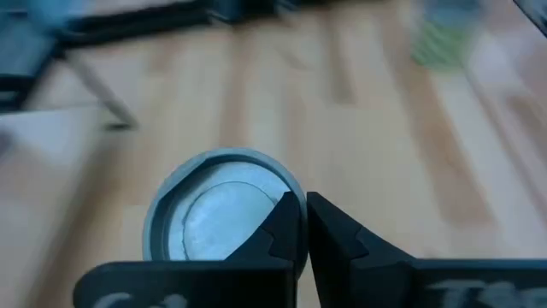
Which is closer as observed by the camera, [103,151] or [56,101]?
[103,151]

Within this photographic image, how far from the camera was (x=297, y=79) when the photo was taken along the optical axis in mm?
340

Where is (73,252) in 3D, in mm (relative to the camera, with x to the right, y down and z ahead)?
(-201, 96, 271)

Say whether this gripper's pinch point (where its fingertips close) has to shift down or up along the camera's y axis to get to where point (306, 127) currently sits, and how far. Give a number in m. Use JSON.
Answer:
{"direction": "up", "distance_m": 0.050}

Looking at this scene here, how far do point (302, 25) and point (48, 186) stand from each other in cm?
36.2

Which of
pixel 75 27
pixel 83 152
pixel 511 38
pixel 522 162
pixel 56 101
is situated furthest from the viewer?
pixel 75 27

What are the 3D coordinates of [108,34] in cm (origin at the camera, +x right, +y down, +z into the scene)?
(-28.3, -20.6, 46.3)

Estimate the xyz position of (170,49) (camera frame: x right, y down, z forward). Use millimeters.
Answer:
(-162, -164, 422)

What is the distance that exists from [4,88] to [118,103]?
19.2cm

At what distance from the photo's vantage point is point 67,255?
0.891 feet

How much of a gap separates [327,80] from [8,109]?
18.20 inches

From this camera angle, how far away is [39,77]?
0.447m

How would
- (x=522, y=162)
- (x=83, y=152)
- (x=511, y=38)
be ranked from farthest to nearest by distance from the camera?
(x=511, y=38) > (x=83, y=152) > (x=522, y=162)

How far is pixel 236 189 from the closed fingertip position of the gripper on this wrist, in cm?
2.7

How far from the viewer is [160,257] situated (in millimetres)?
106

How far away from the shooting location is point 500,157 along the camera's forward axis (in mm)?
244

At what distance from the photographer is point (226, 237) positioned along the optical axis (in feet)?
0.351

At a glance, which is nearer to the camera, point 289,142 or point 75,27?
point 289,142

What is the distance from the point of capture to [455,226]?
22.2cm

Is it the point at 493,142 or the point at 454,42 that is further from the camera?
the point at 454,42

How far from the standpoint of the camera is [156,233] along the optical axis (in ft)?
0.355

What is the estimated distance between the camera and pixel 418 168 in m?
0.253

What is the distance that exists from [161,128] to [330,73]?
0.709 feet

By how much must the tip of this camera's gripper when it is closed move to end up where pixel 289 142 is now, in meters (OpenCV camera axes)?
(0.004, -0.034, 0.184)

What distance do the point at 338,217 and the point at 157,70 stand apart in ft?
1.303

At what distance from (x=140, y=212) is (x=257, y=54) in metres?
0.247

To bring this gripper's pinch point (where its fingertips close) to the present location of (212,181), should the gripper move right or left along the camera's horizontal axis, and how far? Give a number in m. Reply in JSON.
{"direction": "left", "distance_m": 0.036}
